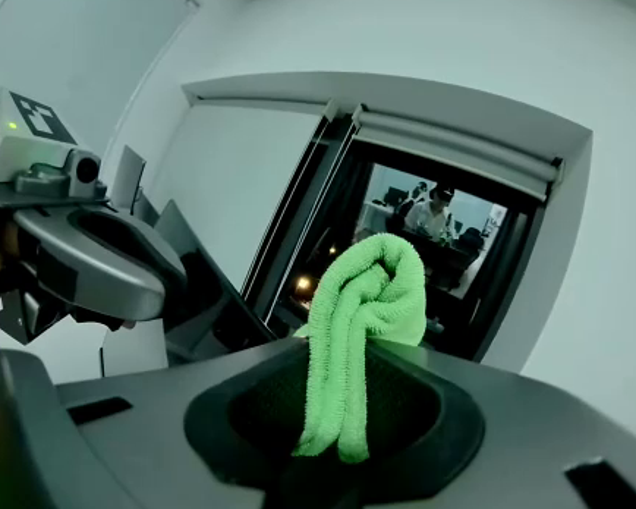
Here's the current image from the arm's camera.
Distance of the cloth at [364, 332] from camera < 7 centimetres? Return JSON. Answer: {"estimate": false}
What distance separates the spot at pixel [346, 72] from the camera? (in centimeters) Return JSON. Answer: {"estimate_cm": 57.4}
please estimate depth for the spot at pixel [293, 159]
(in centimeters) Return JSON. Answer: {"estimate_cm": 83.2}
